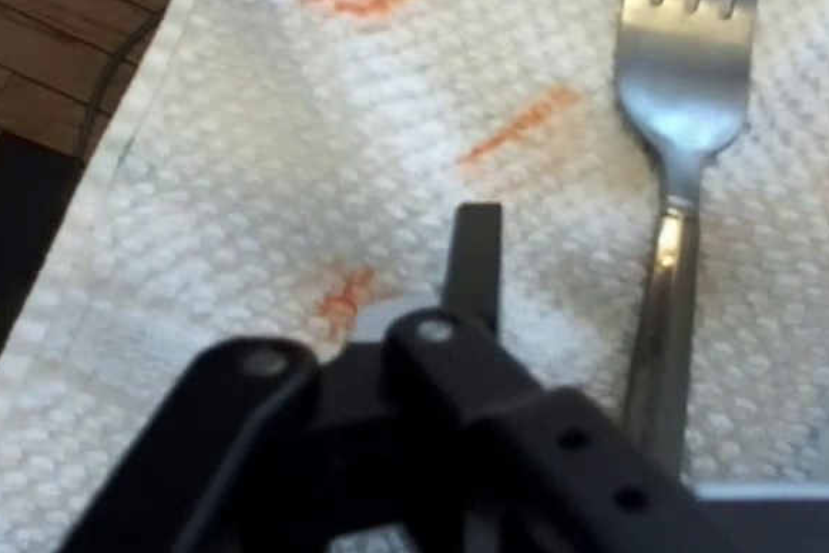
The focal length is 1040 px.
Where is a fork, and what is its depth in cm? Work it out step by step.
Position in the image: (684, 17)
Endpoints: (617, 89), (745, 109)
Span in pixels = sqrt((745 - 617)^2 + (109 - 89)^2) = 130 px
Physical span: about 2.5 cm
Distance = focal length * physical span / span in pixels = 1040 * 2.5 / 130 = 20.0 cm
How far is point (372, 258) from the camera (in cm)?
18.7
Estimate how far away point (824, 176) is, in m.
0.199
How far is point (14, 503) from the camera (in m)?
0.172
